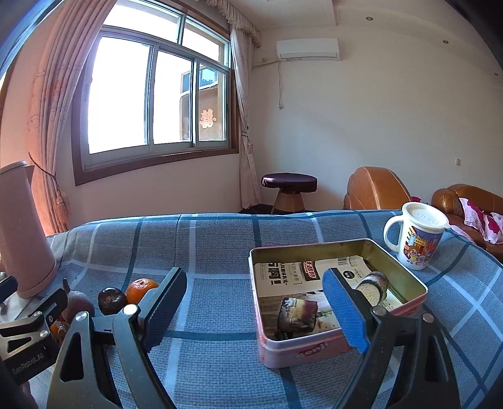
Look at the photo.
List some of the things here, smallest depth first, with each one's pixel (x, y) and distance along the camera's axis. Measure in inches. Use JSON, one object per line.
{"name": "eggplant piece", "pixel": [295, 315], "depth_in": 6.4}
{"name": "dark purple round fruit", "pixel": [111, 300], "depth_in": 6.7}
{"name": "eggplant piece", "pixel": [374, 286], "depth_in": 7.2}
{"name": "pink rectangular tin box", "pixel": [404, 287], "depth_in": 7.4}
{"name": "brown leather armchair", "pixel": [368, 187], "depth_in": 44.5}
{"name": "purple round stool", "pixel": [289, 199], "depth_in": 78.8}
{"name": "pink curtain", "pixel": [250, 179], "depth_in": 93.5}

